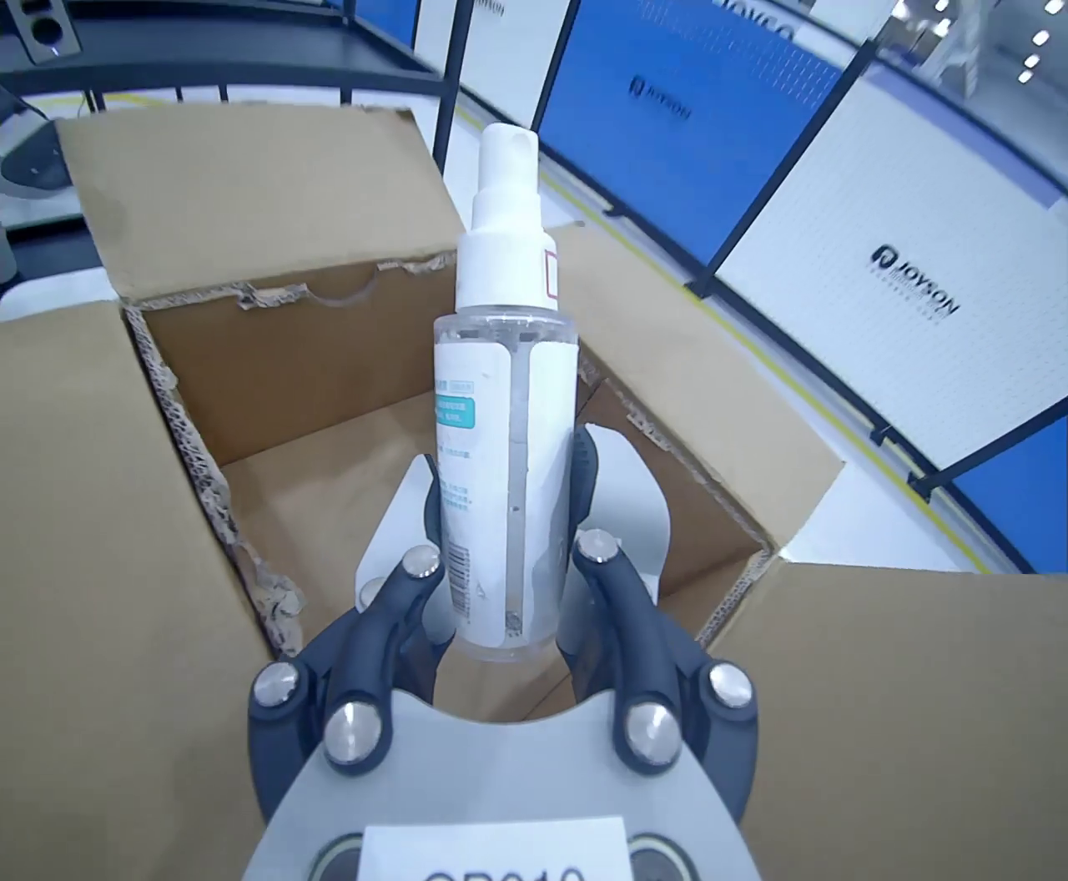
| width of the bottle at (506, 356) in scene | 3.5cm. |
| estimated depth of the cardboard box | 24.4cm. |
| the bottle at (506, 356) size along longest axis | 14.0cm. |
